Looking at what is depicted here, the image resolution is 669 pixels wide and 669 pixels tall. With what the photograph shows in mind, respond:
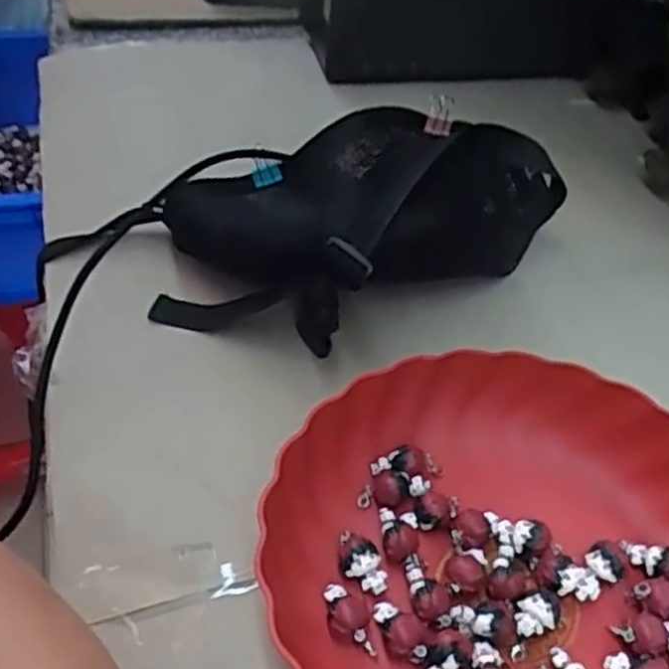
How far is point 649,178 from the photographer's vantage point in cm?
69.6

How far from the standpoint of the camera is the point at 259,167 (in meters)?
0.53

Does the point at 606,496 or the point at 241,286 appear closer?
the point at 606,496

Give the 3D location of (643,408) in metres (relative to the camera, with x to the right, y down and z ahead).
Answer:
(0.169, 0.040, 0.423)

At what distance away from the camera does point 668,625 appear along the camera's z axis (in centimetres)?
37.1

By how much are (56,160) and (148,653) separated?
2.617 feet

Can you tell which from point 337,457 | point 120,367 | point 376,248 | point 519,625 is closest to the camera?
point 519,625

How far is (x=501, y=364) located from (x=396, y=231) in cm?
10.7

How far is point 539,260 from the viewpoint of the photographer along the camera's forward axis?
56.9cm

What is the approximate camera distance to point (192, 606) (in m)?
0.38

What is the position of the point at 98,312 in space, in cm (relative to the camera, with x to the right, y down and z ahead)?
(-15.0, -1.4, 49.9)

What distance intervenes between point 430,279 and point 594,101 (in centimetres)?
37.4

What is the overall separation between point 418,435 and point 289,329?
0.392 ft

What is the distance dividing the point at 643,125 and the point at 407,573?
575 millimetres

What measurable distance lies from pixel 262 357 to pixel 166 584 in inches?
6.91

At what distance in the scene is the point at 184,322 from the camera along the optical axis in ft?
1.70

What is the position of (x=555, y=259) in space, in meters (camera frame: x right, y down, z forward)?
(0.161, -0.054, 0.568)

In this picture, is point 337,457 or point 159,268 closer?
point 337,457

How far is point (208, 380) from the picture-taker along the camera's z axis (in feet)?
1.70

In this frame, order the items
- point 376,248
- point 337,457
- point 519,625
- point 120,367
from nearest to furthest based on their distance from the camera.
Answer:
point 519,625, point 337,457, point 376,248, point 120,367

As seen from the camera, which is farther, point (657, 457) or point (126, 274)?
point (126, 274)

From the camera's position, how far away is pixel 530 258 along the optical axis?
57.3cm

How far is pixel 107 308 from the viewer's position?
504 mm
